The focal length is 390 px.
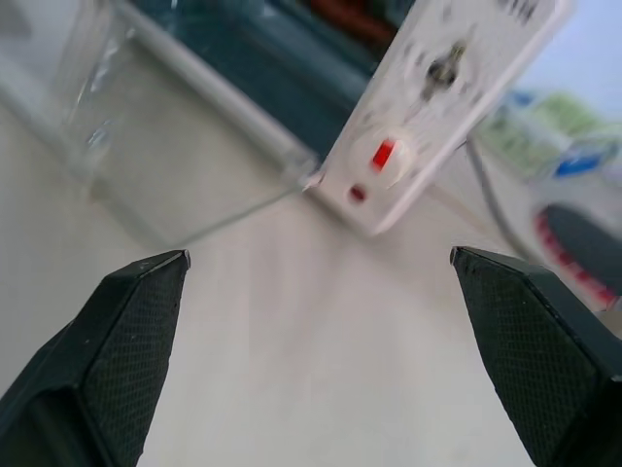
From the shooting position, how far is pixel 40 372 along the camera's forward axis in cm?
5.7

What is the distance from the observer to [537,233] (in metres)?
0.380

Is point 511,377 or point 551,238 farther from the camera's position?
point 551,238

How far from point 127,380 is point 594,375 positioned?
7.5 centimetres

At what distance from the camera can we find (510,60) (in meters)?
0.188

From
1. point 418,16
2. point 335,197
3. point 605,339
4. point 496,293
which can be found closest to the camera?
point 605,339

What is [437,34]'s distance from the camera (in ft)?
0.654

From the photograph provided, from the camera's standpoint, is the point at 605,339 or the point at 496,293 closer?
the point at 605,339

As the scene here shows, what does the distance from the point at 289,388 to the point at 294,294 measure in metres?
0.064

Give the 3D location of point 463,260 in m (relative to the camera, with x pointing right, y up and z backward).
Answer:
(0.042, -0.007, -0.101)

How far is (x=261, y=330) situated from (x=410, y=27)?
0.187 meters

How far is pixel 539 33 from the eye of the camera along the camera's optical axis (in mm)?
178

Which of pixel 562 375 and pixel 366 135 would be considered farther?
pixel 366 135

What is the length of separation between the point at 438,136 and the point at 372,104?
0.045 m

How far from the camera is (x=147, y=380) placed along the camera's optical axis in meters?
0.074

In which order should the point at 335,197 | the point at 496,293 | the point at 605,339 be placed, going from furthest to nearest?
the point at 335,197 > the point at 496,293 > the point at 605,339

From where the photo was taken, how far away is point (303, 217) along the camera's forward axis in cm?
29.4

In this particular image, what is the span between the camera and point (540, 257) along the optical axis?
354 millimetres

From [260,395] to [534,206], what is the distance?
1.208 feet

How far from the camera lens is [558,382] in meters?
0.062

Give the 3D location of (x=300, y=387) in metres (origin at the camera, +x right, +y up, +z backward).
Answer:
(-0.003, -0.081, -0.200)

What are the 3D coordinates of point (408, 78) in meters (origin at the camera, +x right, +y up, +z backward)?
(0.058, 0.088, -0.217)
